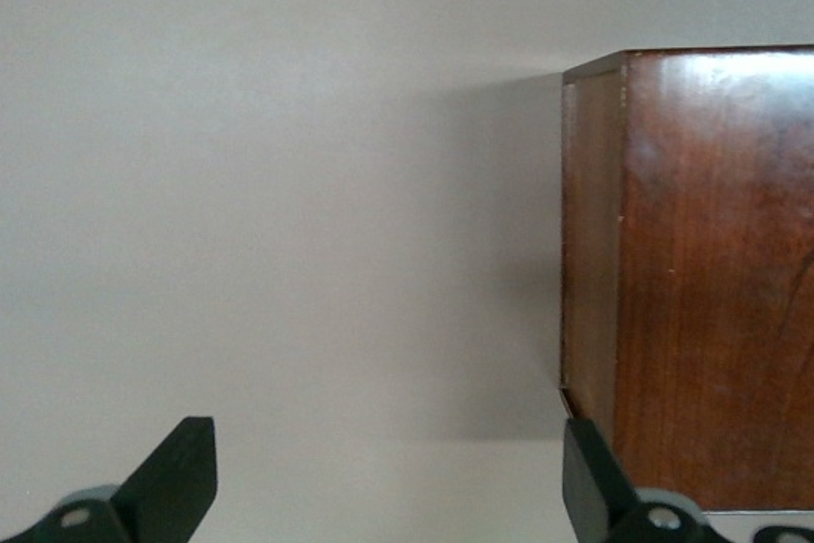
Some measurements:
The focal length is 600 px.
The horizontal offset in the image from the tool tip to the box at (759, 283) is 24 centimeters right.
Counting only the direction the gripper points, the box is ahead of the jaw tips by 25 centimeters.
